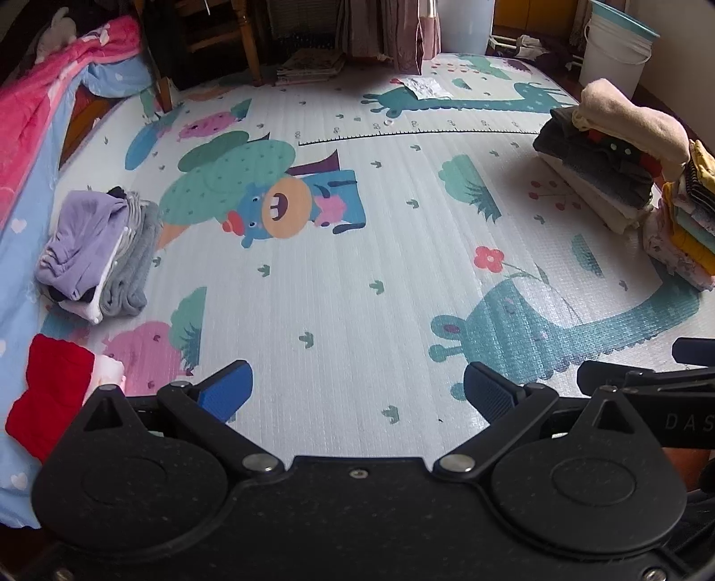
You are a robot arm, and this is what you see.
Question: Length of the straight line joining the spot at pixel (327, 347) and the spot at pixel (150, 85)?
A) 738 mm
B) 1827 mm
C) 2875 mm
D) 1161 mm
Answer: D

Question: Could you estimate how much farther the spot at pixel (150, 85) is from the camera than the spot at pixel (327, 347)?
A) 188 mm
B) 392 mm
Answer: B

Question: How far away from the viewer does the spot at pixel (347, 252) sit?
A) 565 mm
B) 311 mm
Answer: A

Question: In terms of distance to the camera, which is greater: the spot at pixel (415, 569) or the spot at pixel (355, 320)?
A) the spot at pixel (355, 320)
B) the spot at pixel (415, 569)
Answer: A

Question: Can you tell how far the spot at pixel (567, 349) is from the camera?
A) 285 mm
B) 1099 mm
C) 701 mm
D) 447 mm
Answer: D

Question: What's the distance between the spot at pixel (567, 349) and the spot at pixel (355, 320)?
A) 341 mm
B) 534 mm
Answer: A

